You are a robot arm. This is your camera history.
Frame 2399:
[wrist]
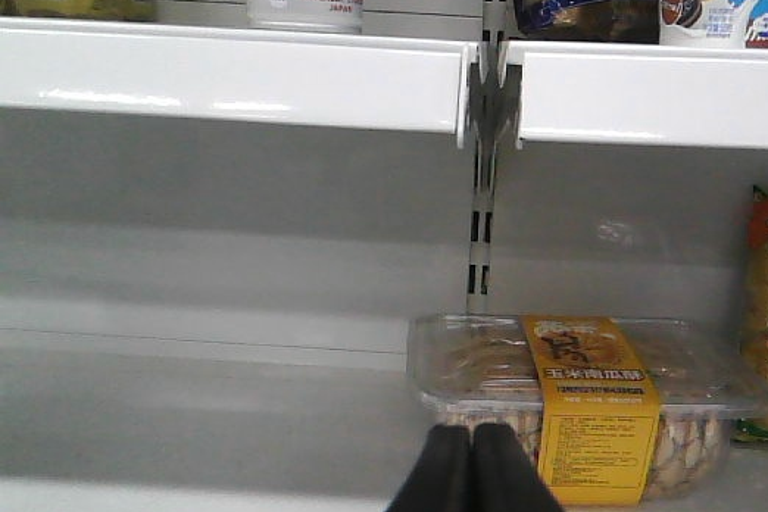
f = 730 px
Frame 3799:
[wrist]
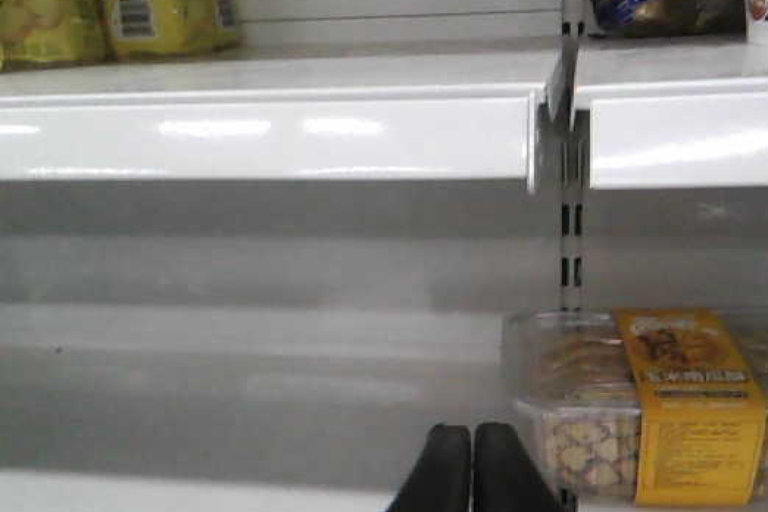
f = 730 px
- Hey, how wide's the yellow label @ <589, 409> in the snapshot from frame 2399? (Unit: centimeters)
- Around 7.1 cm, I'd say.
